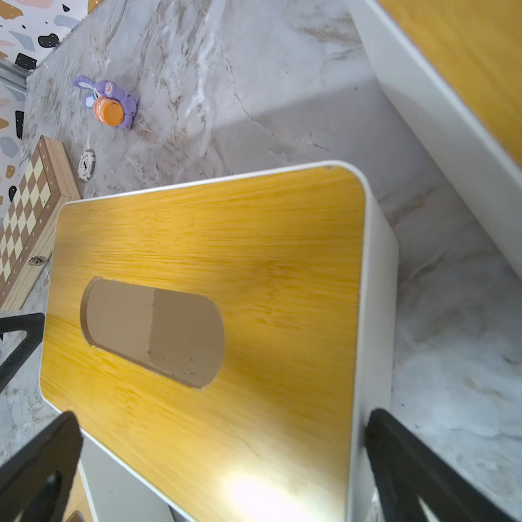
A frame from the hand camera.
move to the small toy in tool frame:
left by 0.12 meters, up by 0.09 meters and forward by 0.28 meters
